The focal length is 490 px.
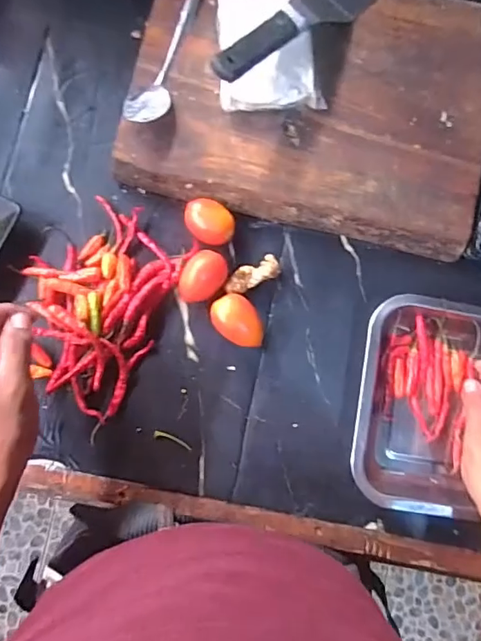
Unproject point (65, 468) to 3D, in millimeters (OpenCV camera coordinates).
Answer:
(-171, 145, 490)

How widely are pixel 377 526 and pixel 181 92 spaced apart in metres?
0.48

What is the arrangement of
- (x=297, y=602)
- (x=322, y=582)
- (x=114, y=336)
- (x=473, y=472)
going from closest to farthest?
(x=297, y=602), (x=322, y=582), (x=473, y=472), (x=114, y=336)

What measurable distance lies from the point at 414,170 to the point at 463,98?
3.97 inches

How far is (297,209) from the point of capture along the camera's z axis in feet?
1.64

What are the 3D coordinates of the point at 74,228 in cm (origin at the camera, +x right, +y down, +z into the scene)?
(-16.8, -9.4, 50.1)

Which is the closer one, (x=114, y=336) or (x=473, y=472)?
(x=473, y=472)

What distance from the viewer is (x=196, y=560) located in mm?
337

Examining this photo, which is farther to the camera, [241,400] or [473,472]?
[241,400]

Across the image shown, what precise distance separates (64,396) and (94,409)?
3.1 cm

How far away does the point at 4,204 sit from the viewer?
0.49 meters

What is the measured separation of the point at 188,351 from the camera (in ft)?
1.66

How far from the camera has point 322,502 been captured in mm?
497

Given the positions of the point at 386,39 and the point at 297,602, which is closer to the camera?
the point at 297,602

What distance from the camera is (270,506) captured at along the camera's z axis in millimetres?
498

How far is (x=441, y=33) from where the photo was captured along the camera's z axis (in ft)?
1.68

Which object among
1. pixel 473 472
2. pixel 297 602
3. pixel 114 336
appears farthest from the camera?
pixel 114 336

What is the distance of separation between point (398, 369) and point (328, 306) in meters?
0.10

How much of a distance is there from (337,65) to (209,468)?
431 mm

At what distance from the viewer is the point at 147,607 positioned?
28.1 cm

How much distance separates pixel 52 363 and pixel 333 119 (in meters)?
0.38

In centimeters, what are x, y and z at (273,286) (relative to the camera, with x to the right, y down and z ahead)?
(3.5, -3.6, 51.7)

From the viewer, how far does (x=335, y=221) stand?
0.50 m
